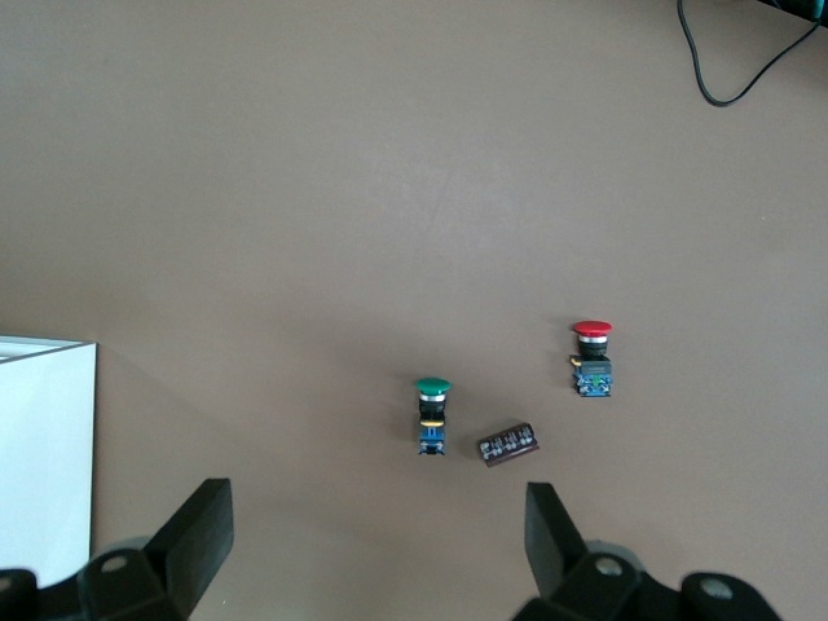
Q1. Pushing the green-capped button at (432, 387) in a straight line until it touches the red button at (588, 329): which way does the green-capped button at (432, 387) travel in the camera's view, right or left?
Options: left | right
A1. right

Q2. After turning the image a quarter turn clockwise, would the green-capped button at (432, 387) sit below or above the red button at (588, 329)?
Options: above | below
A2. above

